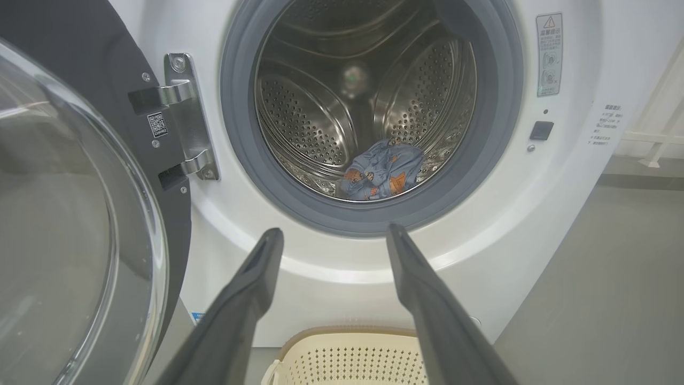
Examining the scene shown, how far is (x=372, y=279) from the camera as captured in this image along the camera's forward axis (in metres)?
0.39

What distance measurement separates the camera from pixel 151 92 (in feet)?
0.70

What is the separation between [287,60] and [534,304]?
77.9cm

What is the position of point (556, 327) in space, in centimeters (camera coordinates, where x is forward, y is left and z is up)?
(54.2, -47.0, -30.8)

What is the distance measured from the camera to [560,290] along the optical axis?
0.63 m

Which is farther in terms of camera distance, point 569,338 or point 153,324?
point 569,338

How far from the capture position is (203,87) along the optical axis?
260 mm

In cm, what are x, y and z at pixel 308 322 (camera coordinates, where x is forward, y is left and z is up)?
(43.8, 5.8, -23.1)

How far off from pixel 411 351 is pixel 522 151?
1.130 ft

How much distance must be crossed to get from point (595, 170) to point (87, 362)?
1.738 ft

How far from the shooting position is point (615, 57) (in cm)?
23.1

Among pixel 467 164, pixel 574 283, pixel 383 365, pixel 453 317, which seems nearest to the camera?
pixel 453 317

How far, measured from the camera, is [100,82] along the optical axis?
0.562ft

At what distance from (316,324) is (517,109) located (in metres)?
0.43

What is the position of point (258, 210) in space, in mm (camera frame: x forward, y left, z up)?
(341, 110, -32)

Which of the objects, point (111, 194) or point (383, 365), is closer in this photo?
point (111, 194)

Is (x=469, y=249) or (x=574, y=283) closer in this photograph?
(x=469, y=249)

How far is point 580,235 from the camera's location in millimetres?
822

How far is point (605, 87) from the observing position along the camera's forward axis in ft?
0.80

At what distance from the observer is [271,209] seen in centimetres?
34.1

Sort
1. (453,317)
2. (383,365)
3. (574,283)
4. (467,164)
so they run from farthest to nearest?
(574,283)
(383,365)
(467,164)
(453,317)

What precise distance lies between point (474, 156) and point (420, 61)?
0.974 ft

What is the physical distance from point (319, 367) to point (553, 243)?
0.41m
